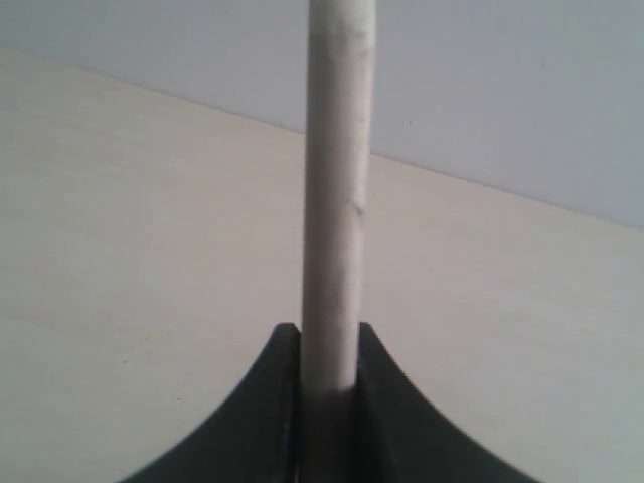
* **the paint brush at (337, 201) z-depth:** 3.2 in
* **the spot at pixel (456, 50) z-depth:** 17.1 in
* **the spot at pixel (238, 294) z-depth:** 12.1 in
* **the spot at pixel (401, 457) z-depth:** 2.6 in
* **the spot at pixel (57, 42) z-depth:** 18.2 in
